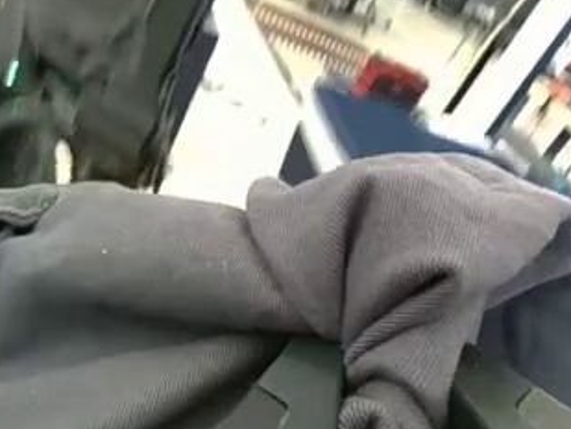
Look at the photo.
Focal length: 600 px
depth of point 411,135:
555 millimeters
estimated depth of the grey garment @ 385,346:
79 millimeters
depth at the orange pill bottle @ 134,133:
Not found
